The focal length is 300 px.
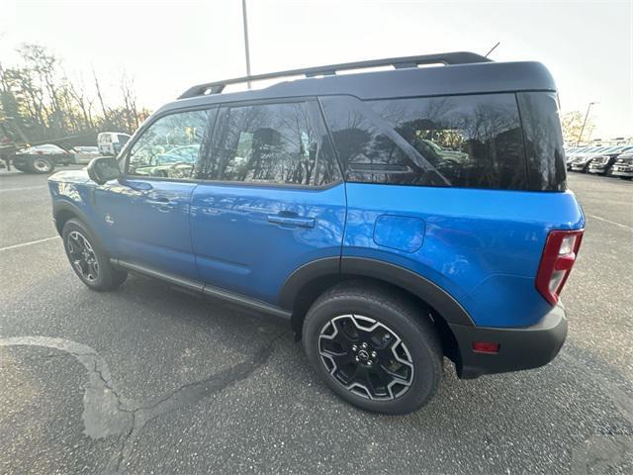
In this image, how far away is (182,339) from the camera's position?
96.9 inches

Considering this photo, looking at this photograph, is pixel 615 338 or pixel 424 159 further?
pixel 615 338

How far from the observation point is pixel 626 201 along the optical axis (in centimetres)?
888

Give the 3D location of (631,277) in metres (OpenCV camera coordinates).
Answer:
(3.91, 0.50, 3.69)

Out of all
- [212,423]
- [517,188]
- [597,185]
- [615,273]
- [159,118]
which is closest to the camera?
[517,188]

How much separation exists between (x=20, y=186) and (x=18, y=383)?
1261 cm

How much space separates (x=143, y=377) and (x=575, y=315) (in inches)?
149

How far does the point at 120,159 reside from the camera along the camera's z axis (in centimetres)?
265

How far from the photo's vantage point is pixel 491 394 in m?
1.94

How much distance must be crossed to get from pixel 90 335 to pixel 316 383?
1.96m

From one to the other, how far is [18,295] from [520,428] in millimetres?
4594

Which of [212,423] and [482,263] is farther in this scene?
[212,423]

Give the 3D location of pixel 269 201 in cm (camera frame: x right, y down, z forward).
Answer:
(-28, -22, 179)

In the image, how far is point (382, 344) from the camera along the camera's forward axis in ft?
5.57

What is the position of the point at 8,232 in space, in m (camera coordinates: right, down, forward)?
(-5.61, -0.10, 5.42)

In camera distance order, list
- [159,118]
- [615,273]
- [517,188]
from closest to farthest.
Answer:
[517,188] < [159,118] < [615,273]

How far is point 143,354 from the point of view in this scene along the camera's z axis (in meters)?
2.29

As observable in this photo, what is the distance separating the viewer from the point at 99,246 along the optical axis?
9.64 feet

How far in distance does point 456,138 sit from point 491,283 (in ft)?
2.25

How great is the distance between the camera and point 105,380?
6.70ft

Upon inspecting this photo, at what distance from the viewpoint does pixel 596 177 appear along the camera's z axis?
16062 millimetres

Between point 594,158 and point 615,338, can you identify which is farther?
point 594,158

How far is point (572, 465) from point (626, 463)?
0.28m
